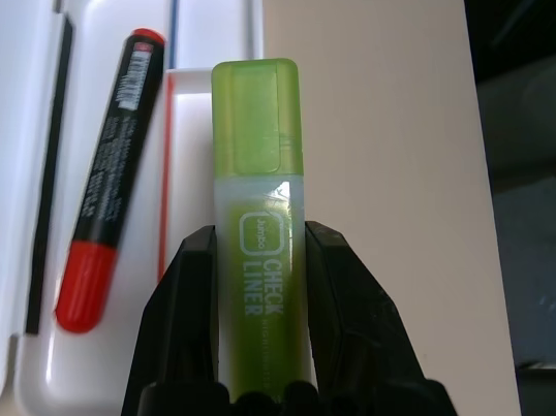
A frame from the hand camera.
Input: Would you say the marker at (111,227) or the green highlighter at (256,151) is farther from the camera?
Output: the marker
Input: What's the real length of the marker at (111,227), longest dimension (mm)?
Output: 124 mm
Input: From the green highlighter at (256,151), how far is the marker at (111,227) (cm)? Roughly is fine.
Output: 7 cm
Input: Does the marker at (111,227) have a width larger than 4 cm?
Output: no
